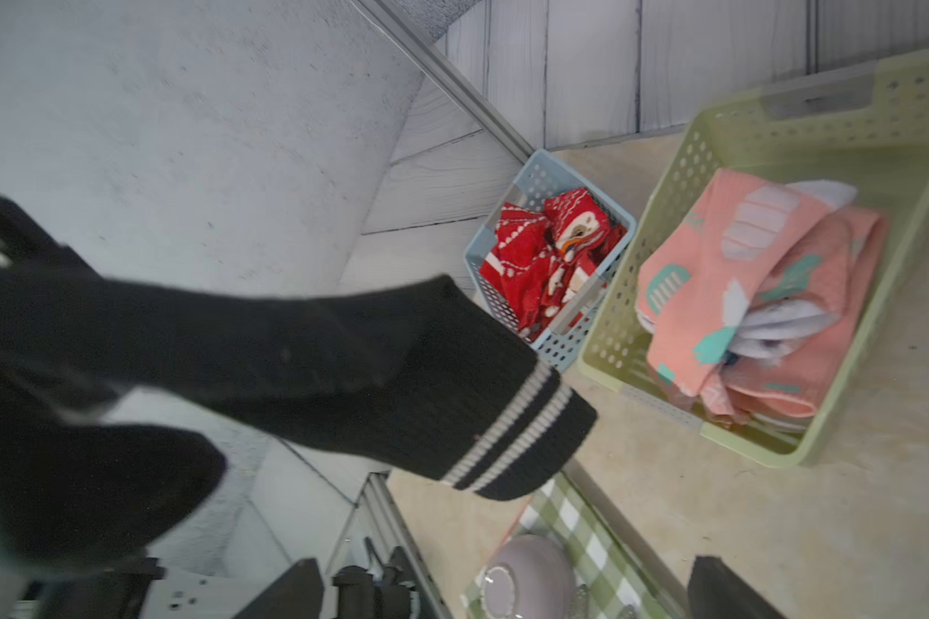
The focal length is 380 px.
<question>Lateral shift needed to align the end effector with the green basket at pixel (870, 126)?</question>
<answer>12 in right, more or less.</answer>
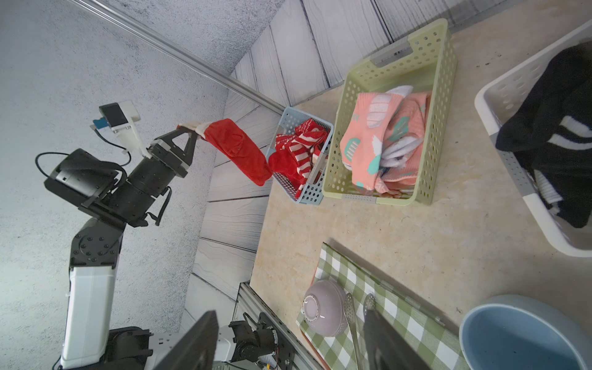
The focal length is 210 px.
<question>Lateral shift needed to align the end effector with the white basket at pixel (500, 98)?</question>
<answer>11 in right, more or less.</answer>
